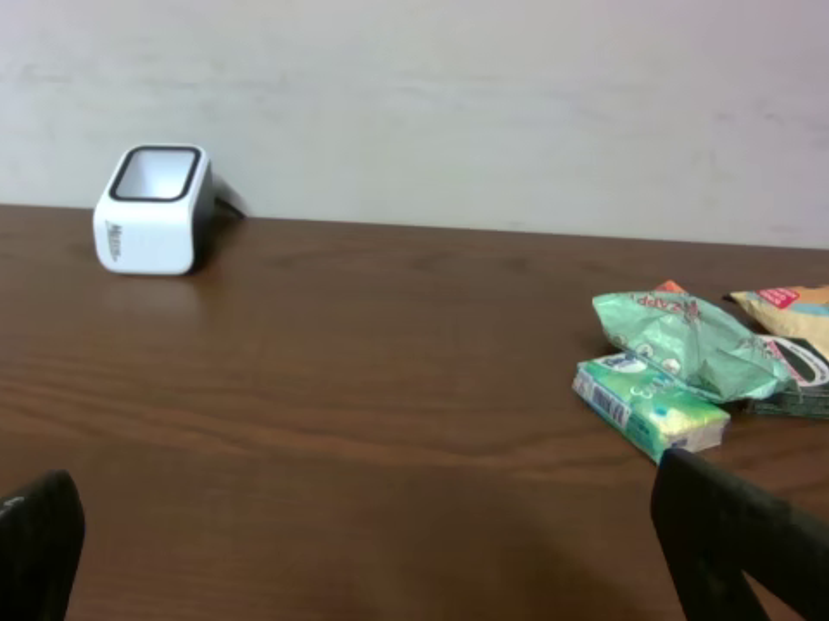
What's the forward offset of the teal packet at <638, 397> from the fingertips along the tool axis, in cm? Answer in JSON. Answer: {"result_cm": 21.1}
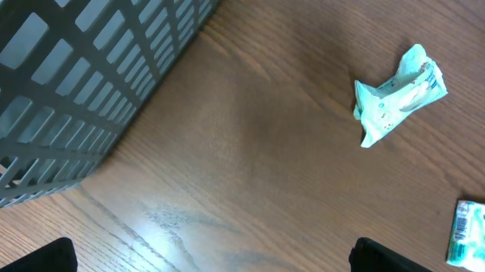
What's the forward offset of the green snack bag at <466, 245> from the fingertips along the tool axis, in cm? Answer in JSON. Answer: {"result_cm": 17.8}
